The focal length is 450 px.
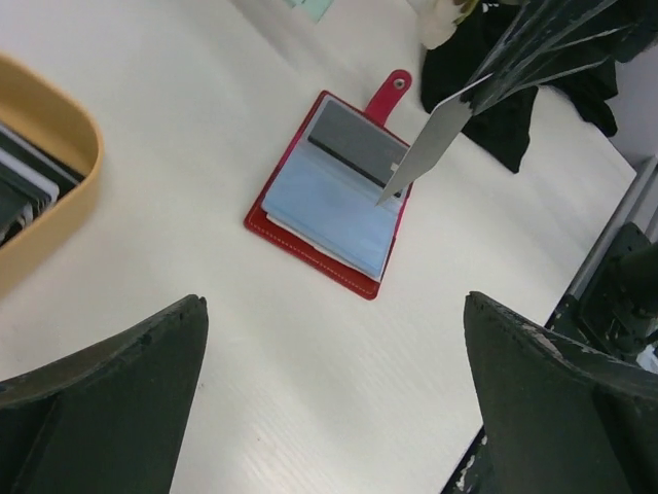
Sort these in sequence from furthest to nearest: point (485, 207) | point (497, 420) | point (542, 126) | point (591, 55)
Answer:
point (542, 126)
point (485, 207)
point (591, 55)
point (497, 420)

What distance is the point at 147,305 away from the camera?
0.24 m

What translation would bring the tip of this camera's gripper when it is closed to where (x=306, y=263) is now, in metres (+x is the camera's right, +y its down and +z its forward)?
(-0.016, -0.008, 0.148)

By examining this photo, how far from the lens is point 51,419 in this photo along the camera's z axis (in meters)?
0.07

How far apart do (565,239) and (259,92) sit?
1.083 ft

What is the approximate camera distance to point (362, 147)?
14.02 inches

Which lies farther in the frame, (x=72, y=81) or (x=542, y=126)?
(x=542, y=126)

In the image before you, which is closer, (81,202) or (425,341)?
(81,202)

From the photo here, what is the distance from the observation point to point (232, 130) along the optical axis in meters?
0.32

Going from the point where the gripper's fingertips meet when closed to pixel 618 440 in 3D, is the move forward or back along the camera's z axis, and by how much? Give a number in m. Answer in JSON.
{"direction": "back", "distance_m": 0.084}

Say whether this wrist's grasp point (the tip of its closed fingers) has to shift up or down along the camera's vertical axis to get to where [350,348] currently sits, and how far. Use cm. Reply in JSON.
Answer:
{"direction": "down", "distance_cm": 4.6}

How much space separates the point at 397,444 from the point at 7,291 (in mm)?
227

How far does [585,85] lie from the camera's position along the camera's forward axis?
1.823ft

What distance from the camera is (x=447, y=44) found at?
459 mm

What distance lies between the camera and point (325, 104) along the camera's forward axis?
0.36 m

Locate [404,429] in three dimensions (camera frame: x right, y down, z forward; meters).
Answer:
(0.048, 0.115, 0.277)

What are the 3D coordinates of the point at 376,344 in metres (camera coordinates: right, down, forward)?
(0.032, 0.065, 0.294)

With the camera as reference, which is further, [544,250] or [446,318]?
[544,250]

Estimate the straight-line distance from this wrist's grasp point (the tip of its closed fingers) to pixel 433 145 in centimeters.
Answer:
12.2

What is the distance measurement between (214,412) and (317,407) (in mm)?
59

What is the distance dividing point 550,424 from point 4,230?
0.707 ft

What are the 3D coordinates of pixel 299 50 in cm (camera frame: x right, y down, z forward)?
(-2.5, -17.1, 38.7)

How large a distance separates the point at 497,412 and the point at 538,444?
0.02 metres

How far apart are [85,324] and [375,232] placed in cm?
19.3

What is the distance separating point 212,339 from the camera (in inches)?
9.82

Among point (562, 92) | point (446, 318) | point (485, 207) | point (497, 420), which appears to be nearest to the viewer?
point (497, 420)

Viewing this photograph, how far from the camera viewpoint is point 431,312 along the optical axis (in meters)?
0.33
